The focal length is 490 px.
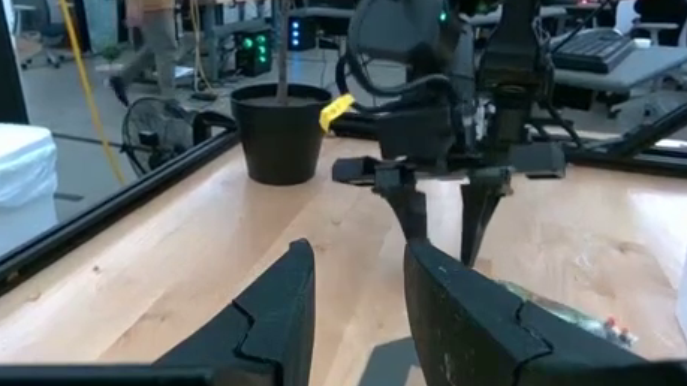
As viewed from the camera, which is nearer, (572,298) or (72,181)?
(572,298)

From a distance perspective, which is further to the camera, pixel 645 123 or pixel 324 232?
pixel 645 123

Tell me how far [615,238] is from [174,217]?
42.8 centimetres

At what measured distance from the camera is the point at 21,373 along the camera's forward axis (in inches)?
1.33

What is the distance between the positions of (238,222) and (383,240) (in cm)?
14.2

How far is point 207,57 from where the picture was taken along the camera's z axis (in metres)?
4.435

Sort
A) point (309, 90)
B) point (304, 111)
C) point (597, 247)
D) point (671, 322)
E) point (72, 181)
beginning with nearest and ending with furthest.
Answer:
point (671, 322), point (597, 247), point (304, 111), point (309, 90), point (72, 181)

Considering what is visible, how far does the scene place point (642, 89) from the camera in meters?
0.990

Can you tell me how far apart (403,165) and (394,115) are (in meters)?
0.061

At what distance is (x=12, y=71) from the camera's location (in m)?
2.059

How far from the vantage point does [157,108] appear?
6.277ft

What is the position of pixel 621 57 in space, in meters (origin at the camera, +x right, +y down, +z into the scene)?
(0.566, -0.277, 1.010)

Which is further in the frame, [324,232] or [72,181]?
[72,181]

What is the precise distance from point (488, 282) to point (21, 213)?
1586mm

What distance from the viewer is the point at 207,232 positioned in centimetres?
45.3

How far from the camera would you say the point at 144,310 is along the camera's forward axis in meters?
0.346

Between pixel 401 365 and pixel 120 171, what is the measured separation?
2.633 meters

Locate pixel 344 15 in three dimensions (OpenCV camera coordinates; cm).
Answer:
(0.2, -44.5, 119.7)

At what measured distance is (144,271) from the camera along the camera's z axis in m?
0.389

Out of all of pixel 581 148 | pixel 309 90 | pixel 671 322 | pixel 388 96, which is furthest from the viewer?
pixel 581 148

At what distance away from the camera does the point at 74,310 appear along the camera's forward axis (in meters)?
0.341

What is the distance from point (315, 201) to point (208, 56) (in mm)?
4295

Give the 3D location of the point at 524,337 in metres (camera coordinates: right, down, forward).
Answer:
(0.023, 0.019, 0.065)
